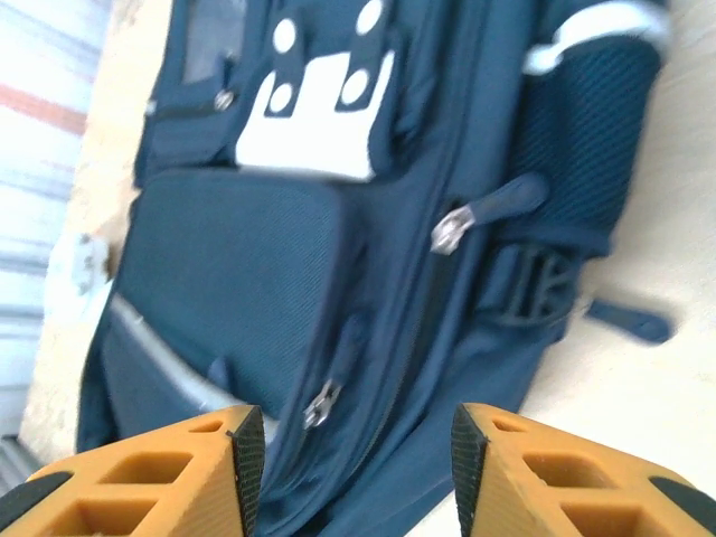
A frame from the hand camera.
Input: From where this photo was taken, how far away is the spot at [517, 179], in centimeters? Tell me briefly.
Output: 16.7 cm from the camera.
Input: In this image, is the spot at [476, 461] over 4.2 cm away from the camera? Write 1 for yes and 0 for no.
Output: 1
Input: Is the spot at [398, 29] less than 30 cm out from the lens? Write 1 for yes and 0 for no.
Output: 1
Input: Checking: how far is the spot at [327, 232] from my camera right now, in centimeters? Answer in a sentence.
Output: The camera is 18.0 cm from the spot at [327, 232].
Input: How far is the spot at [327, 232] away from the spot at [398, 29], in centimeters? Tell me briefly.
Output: Looks like 9.4 cm.
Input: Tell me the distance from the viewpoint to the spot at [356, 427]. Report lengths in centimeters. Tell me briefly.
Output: 17.2 cm or so.
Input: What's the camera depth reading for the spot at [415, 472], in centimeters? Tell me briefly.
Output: Looks like 17.1 cm.
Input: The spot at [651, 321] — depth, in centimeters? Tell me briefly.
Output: Roughly 17.4 cm from the viewpoint.
